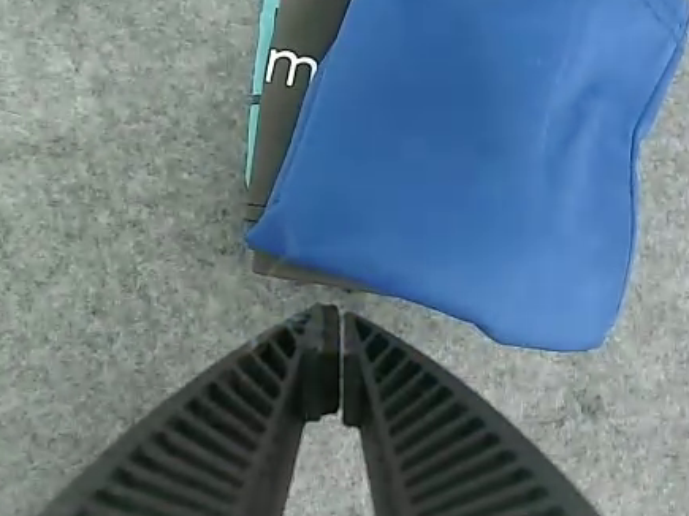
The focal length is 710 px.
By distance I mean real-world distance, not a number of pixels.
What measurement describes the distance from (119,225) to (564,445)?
0.23 metres

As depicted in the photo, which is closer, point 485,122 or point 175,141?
point 485,122

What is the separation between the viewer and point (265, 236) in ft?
0.86

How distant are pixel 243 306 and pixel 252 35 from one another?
120 millimetres

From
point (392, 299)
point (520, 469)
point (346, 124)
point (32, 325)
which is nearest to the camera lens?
point (520, 469)

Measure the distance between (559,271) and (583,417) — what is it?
125 millimetres

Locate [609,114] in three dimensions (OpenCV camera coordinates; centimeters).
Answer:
(10.7, -5.8, 28.0)

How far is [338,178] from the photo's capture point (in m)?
0.26

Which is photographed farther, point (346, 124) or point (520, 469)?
point (346, 124)

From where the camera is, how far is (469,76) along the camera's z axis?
26.0 cm

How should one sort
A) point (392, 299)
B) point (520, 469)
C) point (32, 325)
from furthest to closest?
point (392, 299), point (32, 325), point (520, 469)

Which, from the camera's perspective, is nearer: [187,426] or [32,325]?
[187,426]

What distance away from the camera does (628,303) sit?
1.193 feet

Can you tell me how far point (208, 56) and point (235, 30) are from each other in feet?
0.06

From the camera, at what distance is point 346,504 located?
0.33 m

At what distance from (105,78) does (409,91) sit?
5.12 inches

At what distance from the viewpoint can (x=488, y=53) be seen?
26.0cm

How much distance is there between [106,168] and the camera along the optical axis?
0.30 metres

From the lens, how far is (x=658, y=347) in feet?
1.21

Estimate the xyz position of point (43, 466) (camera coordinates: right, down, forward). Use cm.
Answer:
(-11.7, 8.1, 29.5)

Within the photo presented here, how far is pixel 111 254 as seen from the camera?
0.30 metres

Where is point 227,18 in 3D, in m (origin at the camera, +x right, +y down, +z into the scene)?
(-0.051, -0.105, 0.312)

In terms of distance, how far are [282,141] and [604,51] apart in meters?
0.13
